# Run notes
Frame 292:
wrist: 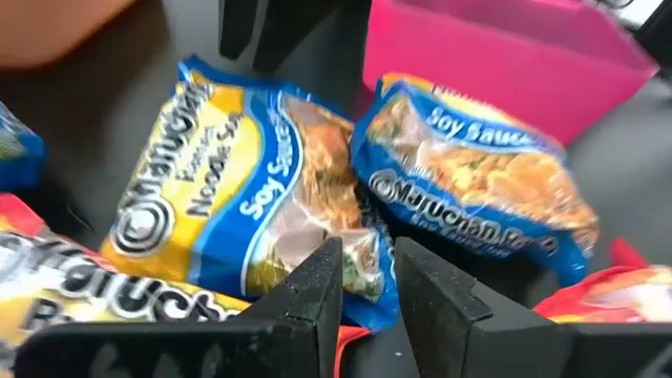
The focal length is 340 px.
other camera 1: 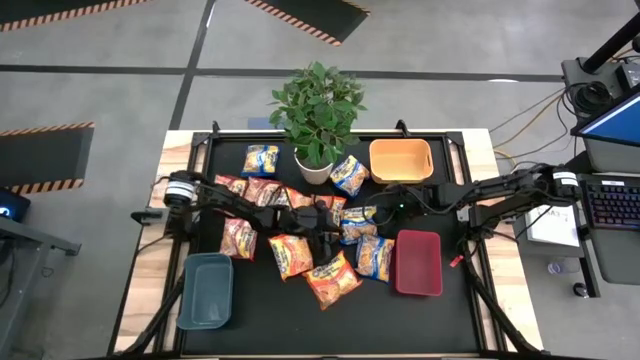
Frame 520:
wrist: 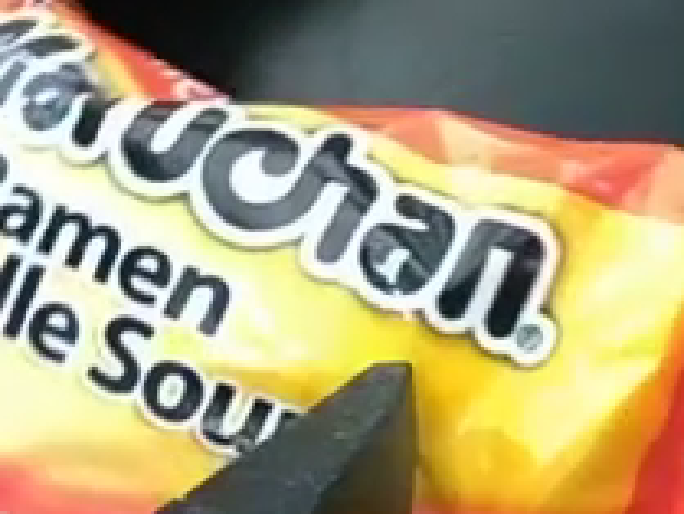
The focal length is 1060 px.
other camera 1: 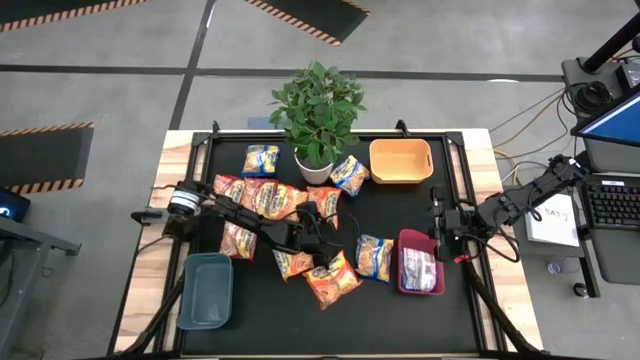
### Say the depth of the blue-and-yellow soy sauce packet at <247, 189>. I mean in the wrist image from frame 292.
12.2 centimetres

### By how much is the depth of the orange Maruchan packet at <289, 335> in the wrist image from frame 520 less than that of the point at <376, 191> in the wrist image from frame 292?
4.3 centimetres

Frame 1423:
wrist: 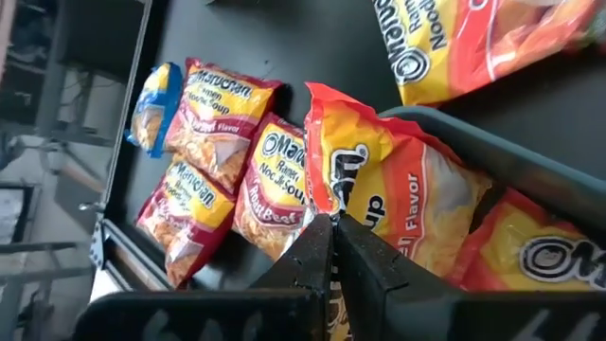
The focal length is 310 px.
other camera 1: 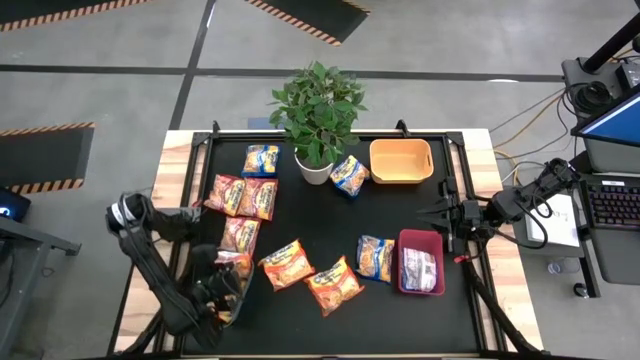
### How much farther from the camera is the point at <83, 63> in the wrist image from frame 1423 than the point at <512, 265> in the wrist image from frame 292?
211.3 centimetres

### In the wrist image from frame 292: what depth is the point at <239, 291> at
11.0 centimetres

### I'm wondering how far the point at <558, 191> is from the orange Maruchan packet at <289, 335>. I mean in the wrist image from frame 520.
3.0 centimetres

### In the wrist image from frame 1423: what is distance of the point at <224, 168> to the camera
29.9 centimetres

